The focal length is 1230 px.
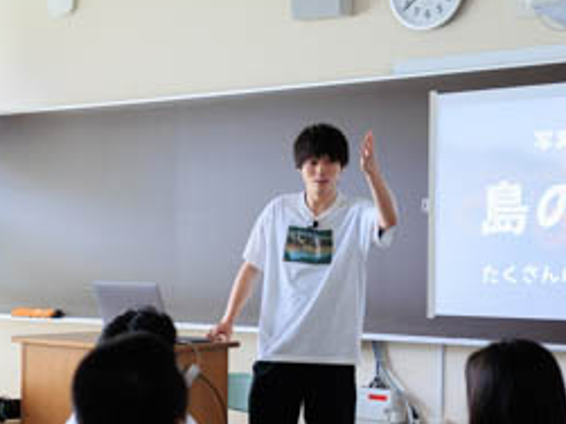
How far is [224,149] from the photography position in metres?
6.64

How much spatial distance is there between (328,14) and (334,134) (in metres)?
1.61

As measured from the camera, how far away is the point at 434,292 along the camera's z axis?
595cm

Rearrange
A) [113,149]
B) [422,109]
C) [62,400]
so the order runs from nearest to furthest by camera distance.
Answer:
[62,400] → [422,109] → [113,149]

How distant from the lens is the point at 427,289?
5.97 meters

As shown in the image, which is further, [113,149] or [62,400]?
[113,149]

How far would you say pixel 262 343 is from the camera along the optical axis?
196 inches

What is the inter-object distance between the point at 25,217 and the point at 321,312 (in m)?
3.24

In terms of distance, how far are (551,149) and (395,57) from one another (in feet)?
3.07

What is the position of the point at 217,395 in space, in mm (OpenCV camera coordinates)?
(-250, 707, 4717)

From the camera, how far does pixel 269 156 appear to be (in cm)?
648

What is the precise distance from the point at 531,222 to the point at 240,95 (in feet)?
5.71

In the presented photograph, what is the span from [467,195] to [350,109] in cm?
76

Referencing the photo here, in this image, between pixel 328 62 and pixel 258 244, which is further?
pixel 328 62

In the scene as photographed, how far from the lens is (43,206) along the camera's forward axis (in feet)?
24.4

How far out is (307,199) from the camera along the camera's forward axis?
4.92m

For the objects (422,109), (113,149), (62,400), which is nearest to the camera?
(62,400)

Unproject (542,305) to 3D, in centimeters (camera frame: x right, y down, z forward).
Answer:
(114, 42, 564)

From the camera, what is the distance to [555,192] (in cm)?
560

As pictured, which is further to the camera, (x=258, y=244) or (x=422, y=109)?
(x=422, y=109)

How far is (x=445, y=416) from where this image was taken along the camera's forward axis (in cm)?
595

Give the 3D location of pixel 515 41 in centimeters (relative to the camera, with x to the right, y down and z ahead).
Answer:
(102, -75, 577)

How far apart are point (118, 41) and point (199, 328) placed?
5.76ft
